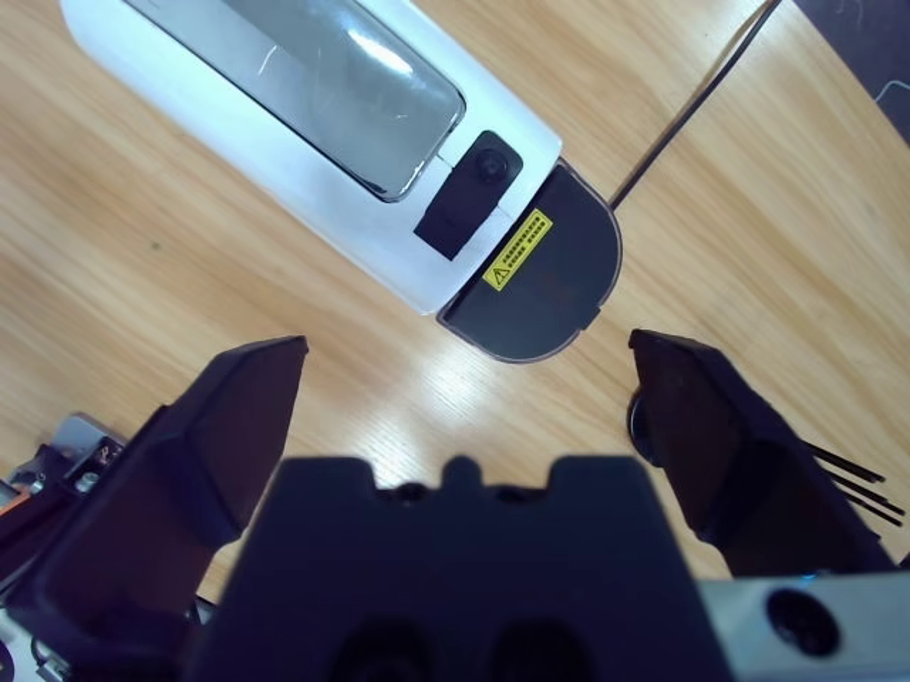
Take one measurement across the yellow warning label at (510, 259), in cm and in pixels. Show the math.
Real size ≈ 4.6 cm
Opposite edges: (490, 285), (545, 214)
Size in the image = √((545 − 490)² + (285 − 214)²) = 90 px
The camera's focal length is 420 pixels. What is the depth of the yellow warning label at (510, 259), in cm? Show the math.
Distance from the camera = focal length × real size / size in the image = 420 × 4.6 / 90 = 21.5 cm
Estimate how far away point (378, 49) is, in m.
0.153
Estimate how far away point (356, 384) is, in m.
0.397
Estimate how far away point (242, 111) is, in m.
0.156
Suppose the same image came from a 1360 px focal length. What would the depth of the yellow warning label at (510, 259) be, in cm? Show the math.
Distance from the camera = focal length × real size / size in the image = 1360 × 4.6 / 90 = 69.5 cm
